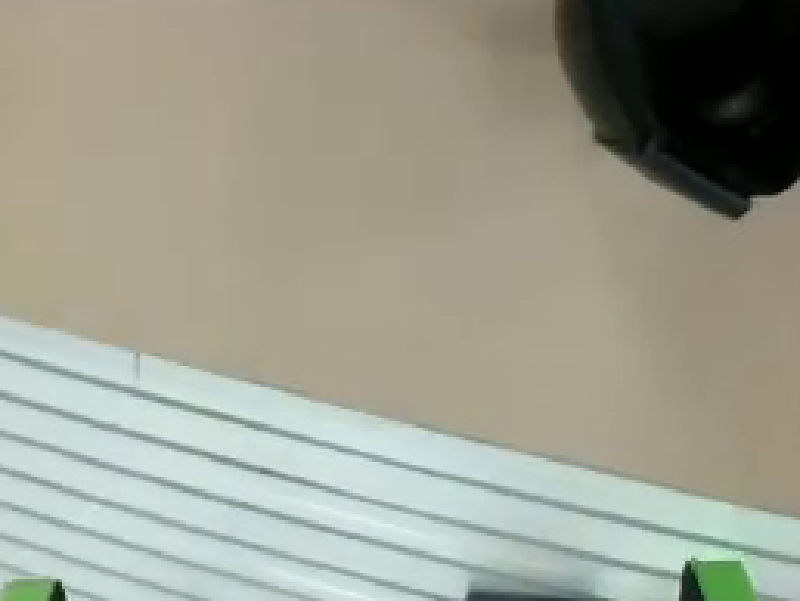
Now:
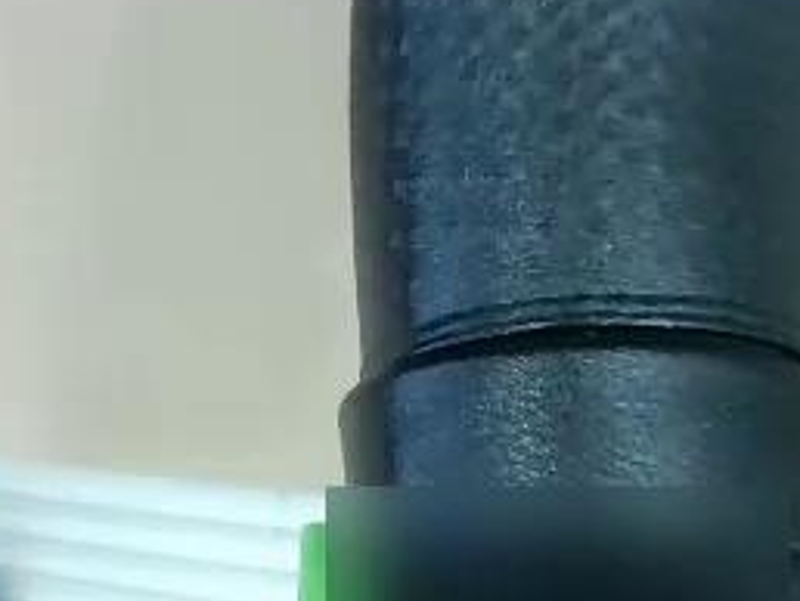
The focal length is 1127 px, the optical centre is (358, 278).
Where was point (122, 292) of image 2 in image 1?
[27, 138]
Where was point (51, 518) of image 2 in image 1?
out of view
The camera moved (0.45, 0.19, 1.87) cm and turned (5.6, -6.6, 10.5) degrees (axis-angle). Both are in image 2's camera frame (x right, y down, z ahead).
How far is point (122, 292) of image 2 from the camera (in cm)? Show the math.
Match in image 1: (27, 138)
Lens distortion: too large to triangulate
Depth ≈ 35.3 cm
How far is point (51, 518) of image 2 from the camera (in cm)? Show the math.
Match in image 1: out of view, so can't triangulate
Depth ≈ 61.7 cm
